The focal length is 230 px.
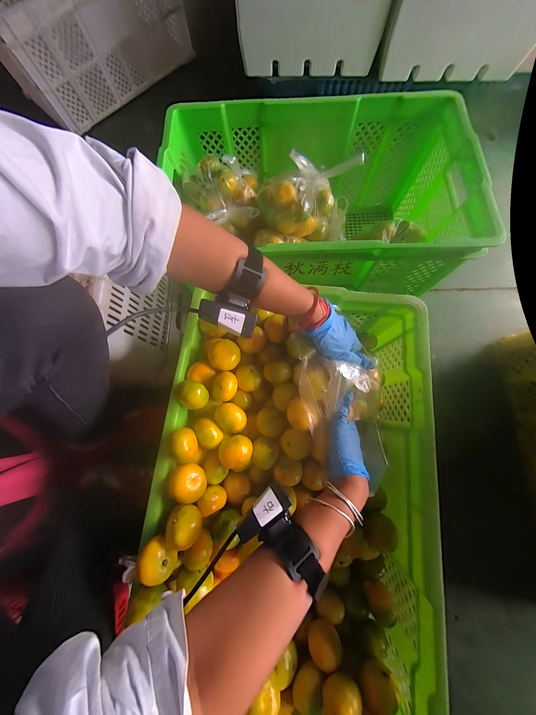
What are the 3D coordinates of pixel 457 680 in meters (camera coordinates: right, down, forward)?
(0.420, 0.715, 0.509)

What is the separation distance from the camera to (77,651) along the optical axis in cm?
15.6

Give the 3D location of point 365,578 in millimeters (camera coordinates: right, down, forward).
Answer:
(166, 374, 389)

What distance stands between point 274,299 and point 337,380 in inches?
5.60

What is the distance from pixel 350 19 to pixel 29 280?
103.4cm

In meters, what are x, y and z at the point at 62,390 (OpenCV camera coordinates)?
(-0.271, 0.043, 0.304)

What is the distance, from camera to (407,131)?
55.4cm

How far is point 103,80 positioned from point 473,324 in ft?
4.731

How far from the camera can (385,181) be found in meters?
0.675

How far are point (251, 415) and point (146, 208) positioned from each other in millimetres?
323

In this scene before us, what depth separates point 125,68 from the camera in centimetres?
81.5

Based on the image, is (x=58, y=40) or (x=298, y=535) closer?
(x=298, y=535)

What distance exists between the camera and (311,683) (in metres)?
0.316

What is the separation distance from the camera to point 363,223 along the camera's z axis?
774 millimetres

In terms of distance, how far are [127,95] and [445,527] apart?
182.3 centimetres

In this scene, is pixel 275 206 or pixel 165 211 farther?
pixel 275 206

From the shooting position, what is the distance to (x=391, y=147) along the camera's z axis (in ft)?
1.939

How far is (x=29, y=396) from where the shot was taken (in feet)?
0.977

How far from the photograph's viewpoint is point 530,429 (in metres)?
0.552

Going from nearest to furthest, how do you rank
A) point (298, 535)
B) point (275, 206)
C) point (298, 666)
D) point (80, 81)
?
point (298, 535) < point (298, 666) < point (275, 206) < point (80, 81)

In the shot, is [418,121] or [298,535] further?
[418,121]

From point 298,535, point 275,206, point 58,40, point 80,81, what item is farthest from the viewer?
point 80,81

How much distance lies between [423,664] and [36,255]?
23.08 inches
